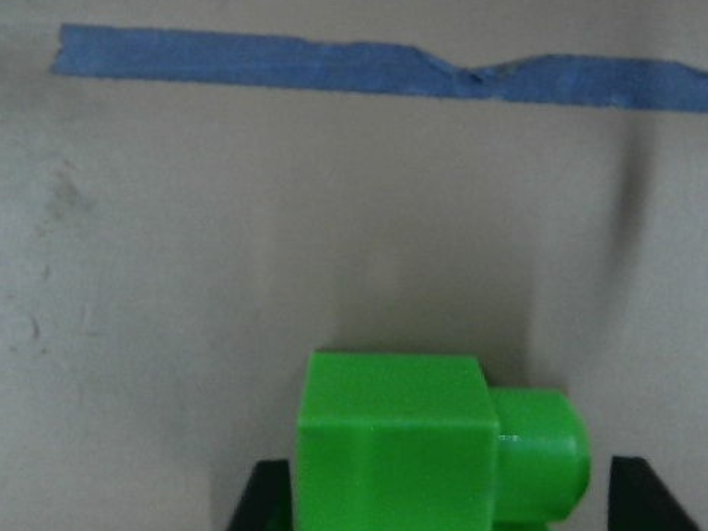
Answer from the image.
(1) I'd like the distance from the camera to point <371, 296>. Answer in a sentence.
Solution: Its depth is about 0.153 m.
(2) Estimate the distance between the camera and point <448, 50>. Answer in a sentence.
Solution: I'd say 0.138 m.
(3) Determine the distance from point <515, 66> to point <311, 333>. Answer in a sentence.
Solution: I get 0.073 m.
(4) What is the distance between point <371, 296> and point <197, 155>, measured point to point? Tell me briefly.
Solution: Just about 0.048 m.
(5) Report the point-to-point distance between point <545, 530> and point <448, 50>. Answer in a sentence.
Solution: That's roughly 0.104 m.
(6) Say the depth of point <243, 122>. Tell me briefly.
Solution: 0.143 m or so.
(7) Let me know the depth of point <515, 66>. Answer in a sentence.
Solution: It's roughly 0.139 m from the lens.
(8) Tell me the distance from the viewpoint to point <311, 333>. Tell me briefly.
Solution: Roughly 0.156 m from the viewpoint.
